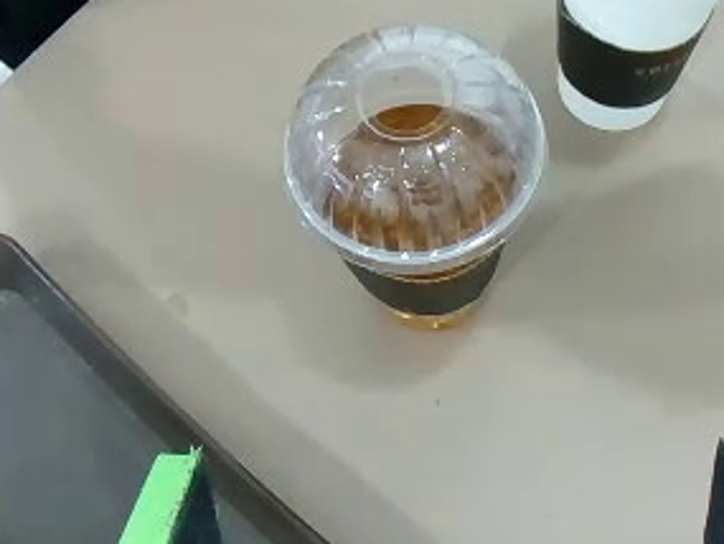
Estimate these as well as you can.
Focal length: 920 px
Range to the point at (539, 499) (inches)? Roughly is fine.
approx. 17 inches

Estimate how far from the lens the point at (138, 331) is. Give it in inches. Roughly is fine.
approx. 18 inches

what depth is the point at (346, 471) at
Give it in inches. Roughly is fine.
approx. 17 inches

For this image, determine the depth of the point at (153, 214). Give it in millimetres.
approx. 487 millimetres

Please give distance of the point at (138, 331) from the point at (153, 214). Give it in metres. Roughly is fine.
approx. 0.07 metres

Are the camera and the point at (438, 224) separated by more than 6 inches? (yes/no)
yes

